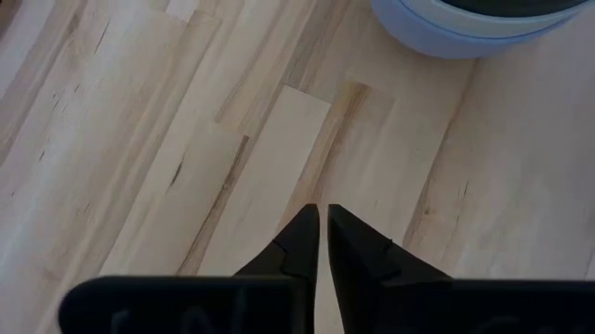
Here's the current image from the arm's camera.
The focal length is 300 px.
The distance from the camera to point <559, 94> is 24.6 cm.
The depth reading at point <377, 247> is 7.2 cm.
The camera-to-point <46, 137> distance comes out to 24.3 cm.
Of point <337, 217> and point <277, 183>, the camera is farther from point <277, 183>.
